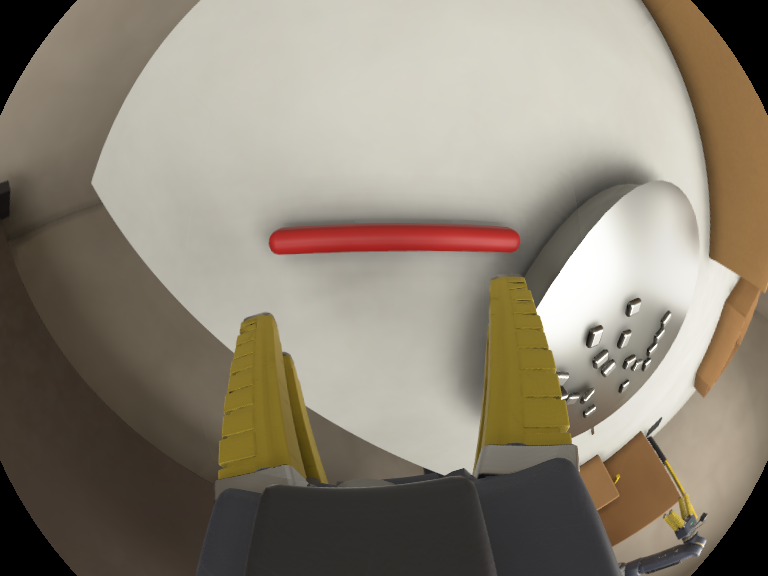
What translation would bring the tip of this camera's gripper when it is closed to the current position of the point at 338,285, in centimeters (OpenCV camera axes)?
(-4.3, -2.5, 9.3)

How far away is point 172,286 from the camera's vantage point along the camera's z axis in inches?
9.08

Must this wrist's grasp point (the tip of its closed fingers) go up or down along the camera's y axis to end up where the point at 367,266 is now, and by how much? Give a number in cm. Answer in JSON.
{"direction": "up", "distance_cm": 4.2}

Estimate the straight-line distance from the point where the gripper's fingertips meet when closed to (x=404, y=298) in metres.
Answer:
0.10

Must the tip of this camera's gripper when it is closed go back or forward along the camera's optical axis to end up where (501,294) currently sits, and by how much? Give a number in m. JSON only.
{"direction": "back", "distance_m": 0.033}

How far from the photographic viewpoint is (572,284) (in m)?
0.18

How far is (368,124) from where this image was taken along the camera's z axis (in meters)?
0.18

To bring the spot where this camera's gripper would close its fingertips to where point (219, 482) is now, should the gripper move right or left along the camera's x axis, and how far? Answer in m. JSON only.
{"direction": "left", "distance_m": 0.044}

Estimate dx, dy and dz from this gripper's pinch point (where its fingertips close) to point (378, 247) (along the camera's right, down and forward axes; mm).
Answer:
(-5, -54, 51)

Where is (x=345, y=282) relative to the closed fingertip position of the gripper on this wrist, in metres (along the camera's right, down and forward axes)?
(-0.037, -0.027, 0.092)

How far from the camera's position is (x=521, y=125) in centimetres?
17.5

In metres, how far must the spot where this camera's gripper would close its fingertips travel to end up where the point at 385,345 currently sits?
0.13

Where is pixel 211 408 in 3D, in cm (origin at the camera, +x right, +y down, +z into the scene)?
(-69.2, 48.3, 77.3)

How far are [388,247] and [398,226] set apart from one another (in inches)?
0.73

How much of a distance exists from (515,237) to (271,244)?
205 mm

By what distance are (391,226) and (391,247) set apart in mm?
17

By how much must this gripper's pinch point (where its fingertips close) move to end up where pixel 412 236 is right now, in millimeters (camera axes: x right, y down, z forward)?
(22, -62, 47)

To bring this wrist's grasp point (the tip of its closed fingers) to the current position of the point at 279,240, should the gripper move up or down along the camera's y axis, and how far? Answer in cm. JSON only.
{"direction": "up", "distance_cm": 6.0}

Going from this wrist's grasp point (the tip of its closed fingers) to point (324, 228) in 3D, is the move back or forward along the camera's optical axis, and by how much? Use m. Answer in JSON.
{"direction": "forward", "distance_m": 0.048}

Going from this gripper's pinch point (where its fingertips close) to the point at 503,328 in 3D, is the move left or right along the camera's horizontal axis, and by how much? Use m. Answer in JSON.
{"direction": "right", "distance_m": 0.046}
